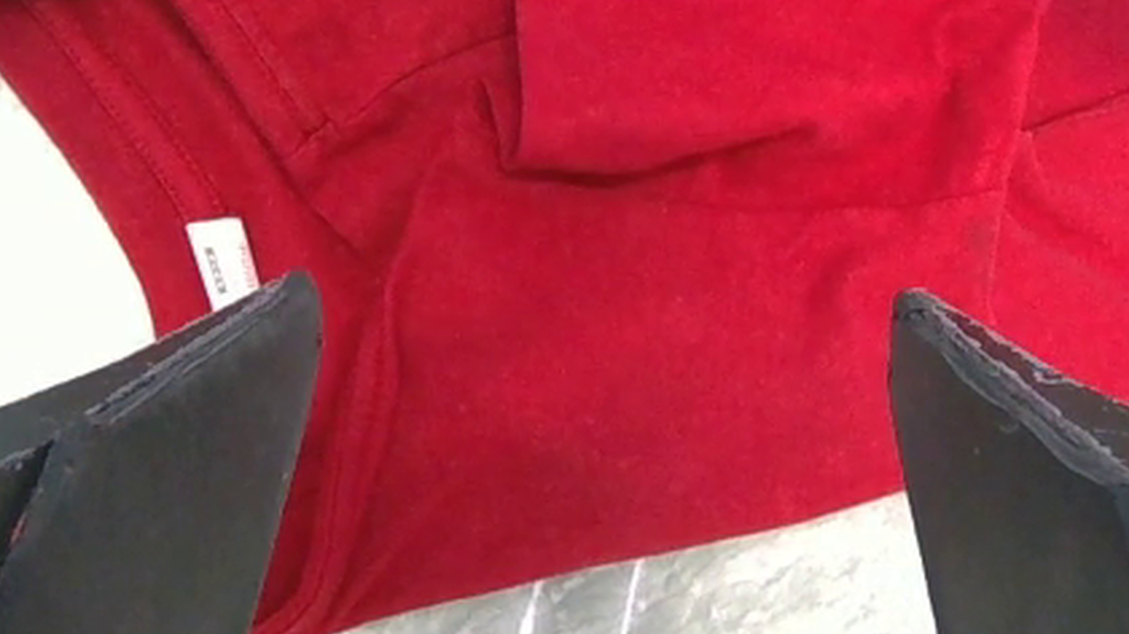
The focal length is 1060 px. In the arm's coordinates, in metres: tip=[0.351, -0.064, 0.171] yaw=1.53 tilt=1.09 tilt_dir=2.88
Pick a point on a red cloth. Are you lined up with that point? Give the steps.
Red cloth: pixel (611, 73)
Spot straight below the gripper: (412, 333)
Error right in the image ≈ 0.050 m
Error up in the image ≈ 0.074 m
Image right, in the arm's axes = (cos(yaw), sin(yaw)) = (cos(1.53), sin(1.53)) = (0.041, 0.999)
Image up, in the arm's axes = (-sin(yaw), cos(yaw)) = (-0.999, 0.041)
Move = error right * image right + error up * image up = 0.050 * (0.041, 0.999) + 0.074 * (-0.999, 0.041) = (-0.072, 0.053) m
Target = tip + move = (0.351, -0.064) + (-0.072, 0.053) = (0.279, -0.011) m
Distance to move = sqrt((-0.072)^2 + 0.053^2) = 0.089 m
Lined up (within 0.02 m)? 0.089 >= 0.02, so no
